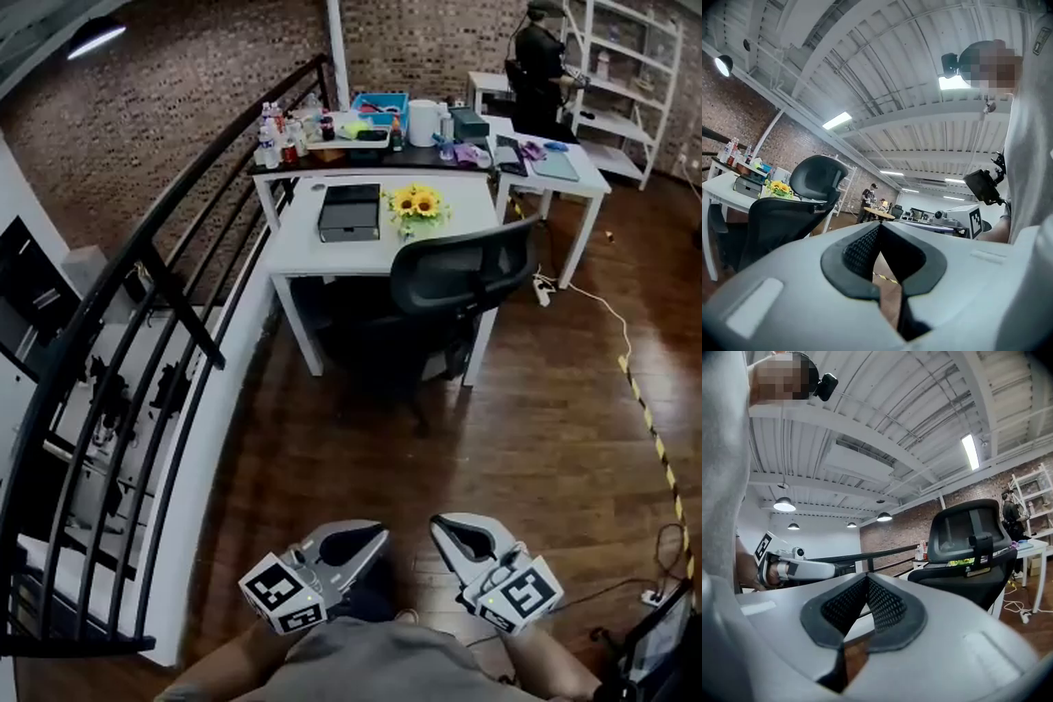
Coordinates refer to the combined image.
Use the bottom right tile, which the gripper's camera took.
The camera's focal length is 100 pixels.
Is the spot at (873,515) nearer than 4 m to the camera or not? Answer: No
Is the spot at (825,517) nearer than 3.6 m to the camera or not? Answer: No
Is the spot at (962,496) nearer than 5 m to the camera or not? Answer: Yes
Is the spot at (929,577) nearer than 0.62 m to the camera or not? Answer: Yes
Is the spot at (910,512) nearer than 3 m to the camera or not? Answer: No
